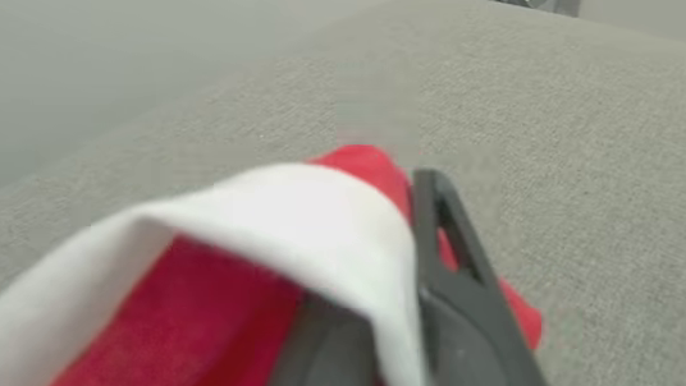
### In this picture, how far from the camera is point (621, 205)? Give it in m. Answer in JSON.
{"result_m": 0.308}

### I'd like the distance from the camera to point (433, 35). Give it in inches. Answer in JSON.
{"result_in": 19.4}

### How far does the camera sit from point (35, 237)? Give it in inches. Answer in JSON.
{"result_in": 11.9}

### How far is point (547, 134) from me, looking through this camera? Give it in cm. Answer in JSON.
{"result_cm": 36.4}

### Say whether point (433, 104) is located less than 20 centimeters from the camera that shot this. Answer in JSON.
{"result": false}

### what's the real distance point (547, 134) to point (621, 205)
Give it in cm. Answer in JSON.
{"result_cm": 7.2}

